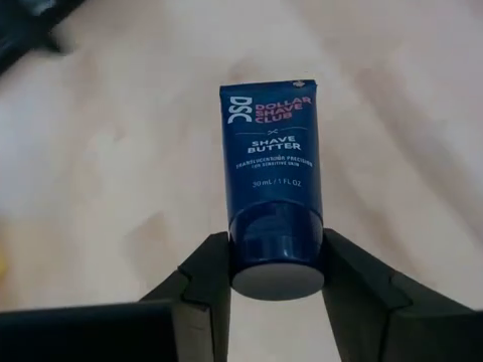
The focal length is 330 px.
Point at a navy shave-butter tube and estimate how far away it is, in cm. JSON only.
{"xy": [272, 172], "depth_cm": 10.7}
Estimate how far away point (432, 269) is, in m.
0.199
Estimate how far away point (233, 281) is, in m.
0.079
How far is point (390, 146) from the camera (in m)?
0.223
